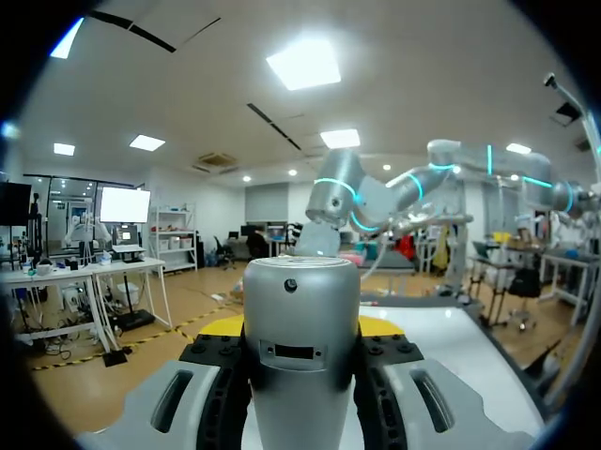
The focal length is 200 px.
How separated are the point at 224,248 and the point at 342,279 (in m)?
5.66

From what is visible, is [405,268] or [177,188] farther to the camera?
[177,188]

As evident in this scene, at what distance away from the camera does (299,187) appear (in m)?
5.33

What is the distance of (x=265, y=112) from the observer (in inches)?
91.16

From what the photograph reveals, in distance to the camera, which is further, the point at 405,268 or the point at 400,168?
the point at 400,168

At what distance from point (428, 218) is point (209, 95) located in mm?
2663

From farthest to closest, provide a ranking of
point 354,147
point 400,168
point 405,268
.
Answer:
point 400,168 → point 354,147 → point 405,268

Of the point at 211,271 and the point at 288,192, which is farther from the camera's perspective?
the point at 288,192

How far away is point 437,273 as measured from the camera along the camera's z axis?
12.330 ft

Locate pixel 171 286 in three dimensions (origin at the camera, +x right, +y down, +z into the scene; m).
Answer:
(-2.406, 0.983, 2.902)

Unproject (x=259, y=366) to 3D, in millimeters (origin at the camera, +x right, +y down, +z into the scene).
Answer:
(-19, 56, 68)

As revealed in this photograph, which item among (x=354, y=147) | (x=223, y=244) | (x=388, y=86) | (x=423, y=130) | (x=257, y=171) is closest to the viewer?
(x=388, y=86)

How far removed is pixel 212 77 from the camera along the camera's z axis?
1.47m

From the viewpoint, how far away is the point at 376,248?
2.17 metres

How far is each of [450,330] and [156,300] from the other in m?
3.23

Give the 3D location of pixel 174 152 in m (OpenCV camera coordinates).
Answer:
(-2.636, -1.607, 3.142)

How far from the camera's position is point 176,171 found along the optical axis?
4063 millimetres

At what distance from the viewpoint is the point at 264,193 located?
18.254ft

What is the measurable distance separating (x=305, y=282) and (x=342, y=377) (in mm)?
47

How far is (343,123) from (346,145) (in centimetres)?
79.3

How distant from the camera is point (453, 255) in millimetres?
1829

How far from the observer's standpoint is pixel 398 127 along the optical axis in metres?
2.53

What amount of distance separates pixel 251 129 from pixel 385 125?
208.8 cm
